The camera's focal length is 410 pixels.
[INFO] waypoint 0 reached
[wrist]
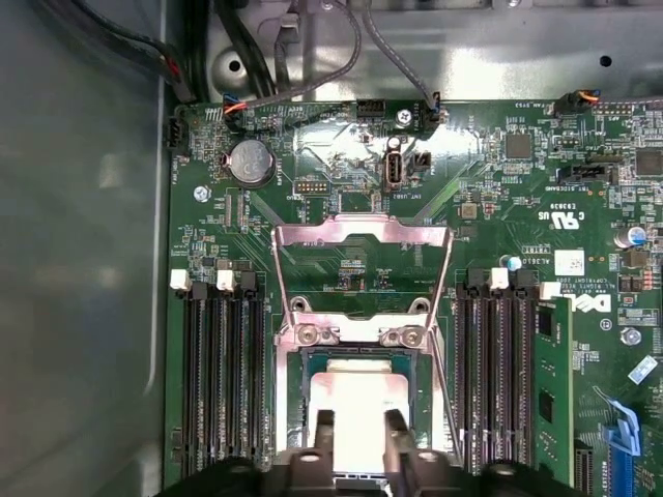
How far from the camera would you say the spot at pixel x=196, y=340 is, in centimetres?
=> Looks like 18.7 centimeters.
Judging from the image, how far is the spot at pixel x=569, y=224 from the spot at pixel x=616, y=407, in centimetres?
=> Just about 8.4 centimeters.
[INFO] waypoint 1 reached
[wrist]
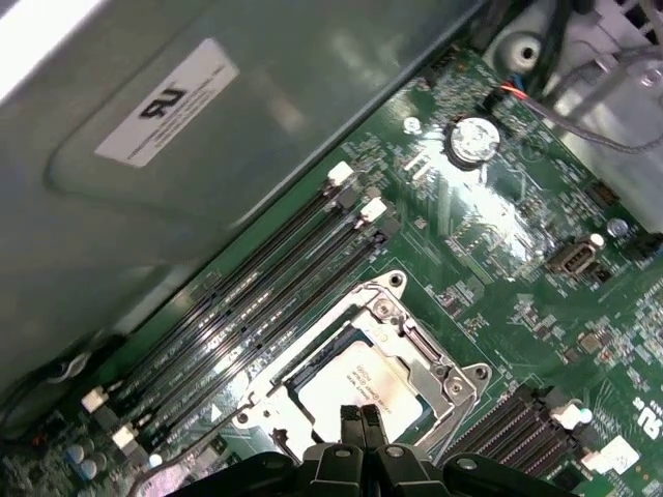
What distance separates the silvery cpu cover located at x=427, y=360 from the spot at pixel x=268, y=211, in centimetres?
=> 9.7 centimeters
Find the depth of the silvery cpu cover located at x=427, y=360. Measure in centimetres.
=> The silvery cpu cover located at x=427, y=360 sits about 17.7 centimeters away.
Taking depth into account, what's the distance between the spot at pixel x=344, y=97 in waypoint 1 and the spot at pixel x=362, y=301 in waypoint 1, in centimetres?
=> I get 8.6 centimeters.
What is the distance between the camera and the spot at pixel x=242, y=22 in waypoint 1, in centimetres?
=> 7.5 centimeters.
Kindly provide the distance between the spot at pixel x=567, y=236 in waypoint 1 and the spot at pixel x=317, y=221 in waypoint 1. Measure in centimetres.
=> Looks like 11.1 centimeters.
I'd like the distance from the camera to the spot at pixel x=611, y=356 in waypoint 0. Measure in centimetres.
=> Maybe 18.1 centimeters.
